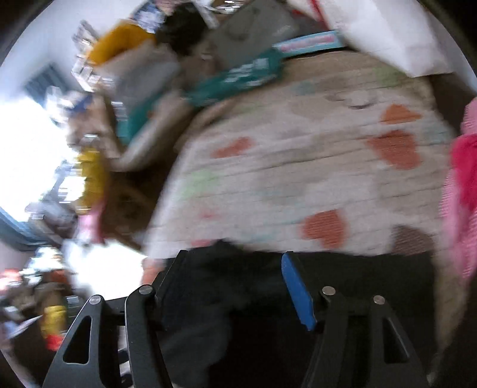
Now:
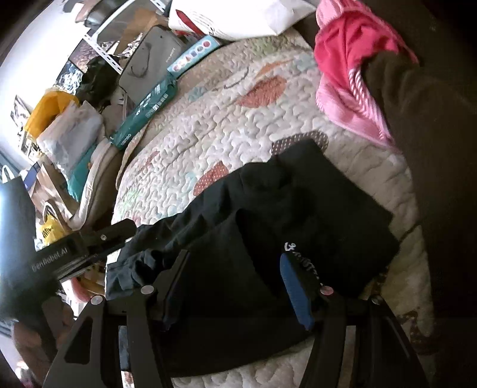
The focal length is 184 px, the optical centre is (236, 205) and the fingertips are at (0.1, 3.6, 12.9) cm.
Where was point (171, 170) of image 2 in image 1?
[266, 179]
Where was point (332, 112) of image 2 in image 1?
[450, 230]
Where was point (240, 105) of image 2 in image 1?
[370, 148]
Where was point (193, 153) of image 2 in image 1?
[300, 173]
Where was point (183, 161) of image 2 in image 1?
[285, 177]
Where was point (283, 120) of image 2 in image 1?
[408, 201]
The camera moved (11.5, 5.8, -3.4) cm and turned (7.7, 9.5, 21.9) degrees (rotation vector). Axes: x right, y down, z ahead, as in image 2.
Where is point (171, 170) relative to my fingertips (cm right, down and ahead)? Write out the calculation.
Match in image 1: (266, 179)
Lens distortion: too large to triangulate
Depth by eye ~ 33.9 cm
Right of the camera ~ -12.6 cm
Down from the camera ~ -6.8 cm
From the fingertips = (right, down, depth) - fingertips = (-12.6, -6.8, 33.9) - (0.1, 3.6, 12.9) = (-12.7, -10.4, 21.0) cm
Would the fingertips close on that exact spot? no
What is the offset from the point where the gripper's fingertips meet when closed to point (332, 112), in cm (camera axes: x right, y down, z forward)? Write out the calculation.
Match in image 1: (450, 230)
Lens distortion: too large to triangulate
Depth by eye ~ 16.9 cm
Right of the camera ~ 11.0 cm
Down from the camera ~ -10.6 cm
From the fingertips = (right, down, depth) - fingertips = (11.0, -10.6, 16.9) - (0.1, 3.6, 12.9) = (10.9, -14.2, 4.0) cm
Would the fingertips close on that exact spot? no
